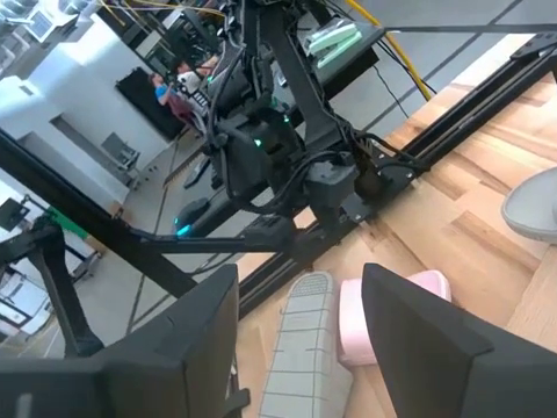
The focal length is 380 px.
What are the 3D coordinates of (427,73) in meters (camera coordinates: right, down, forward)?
(1.096, -0.995, 2.791)

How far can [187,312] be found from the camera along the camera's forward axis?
0.072m

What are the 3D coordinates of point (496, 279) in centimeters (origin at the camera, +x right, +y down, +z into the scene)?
(24.5, 7.9, 42.6)

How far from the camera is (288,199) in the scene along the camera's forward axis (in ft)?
1.564

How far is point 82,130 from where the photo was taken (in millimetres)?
5522

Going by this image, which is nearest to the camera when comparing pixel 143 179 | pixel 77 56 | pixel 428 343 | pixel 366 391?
pixel 428 343

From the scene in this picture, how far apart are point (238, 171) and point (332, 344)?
0.233 m

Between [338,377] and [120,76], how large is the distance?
5.937 meters

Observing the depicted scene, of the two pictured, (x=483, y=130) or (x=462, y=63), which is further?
(x=462, y=63)

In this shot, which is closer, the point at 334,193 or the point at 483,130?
the point at 334,193

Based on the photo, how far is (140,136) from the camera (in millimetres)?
5752

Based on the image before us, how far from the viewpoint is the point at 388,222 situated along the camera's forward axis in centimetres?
61.6

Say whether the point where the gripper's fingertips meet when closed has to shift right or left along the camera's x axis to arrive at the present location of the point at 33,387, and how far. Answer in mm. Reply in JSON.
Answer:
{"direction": "left", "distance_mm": 31}

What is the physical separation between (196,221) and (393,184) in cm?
57.7

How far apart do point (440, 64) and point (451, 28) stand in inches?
21.15

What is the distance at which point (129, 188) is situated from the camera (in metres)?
5.992

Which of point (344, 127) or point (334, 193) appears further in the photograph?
point (344, 127)

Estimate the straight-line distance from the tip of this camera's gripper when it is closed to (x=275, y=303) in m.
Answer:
0.577

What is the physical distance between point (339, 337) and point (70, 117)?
6053 millimetres

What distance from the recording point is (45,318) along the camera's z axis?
525.5 cm

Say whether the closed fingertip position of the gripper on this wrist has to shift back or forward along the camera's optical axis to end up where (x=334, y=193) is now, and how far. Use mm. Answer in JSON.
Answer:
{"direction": "forward", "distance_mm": 341}

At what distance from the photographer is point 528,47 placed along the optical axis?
64.2 centimetres

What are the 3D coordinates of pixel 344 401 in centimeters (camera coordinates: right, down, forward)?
(7.6, 22.3, 43.5)

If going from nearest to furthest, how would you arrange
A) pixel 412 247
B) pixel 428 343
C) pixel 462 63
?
pixel 428 343 < pixel 412 247 < pixel 462 63

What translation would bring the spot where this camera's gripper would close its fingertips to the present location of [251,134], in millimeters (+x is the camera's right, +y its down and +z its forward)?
(-39, -105, 321)

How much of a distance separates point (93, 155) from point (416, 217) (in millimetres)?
5973

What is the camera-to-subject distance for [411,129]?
740 millimetres
